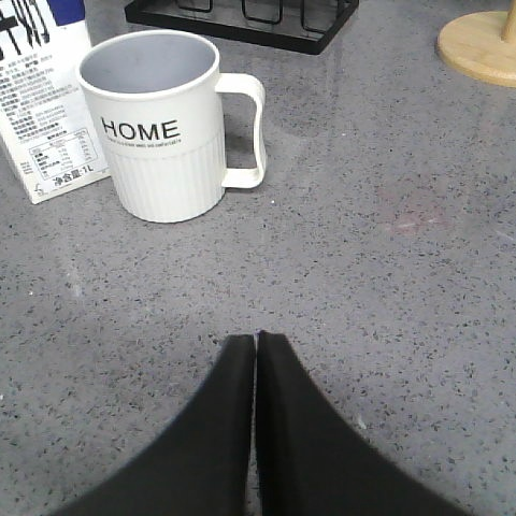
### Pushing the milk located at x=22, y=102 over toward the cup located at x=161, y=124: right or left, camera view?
right

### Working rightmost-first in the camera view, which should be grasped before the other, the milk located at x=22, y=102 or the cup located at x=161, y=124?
the cup

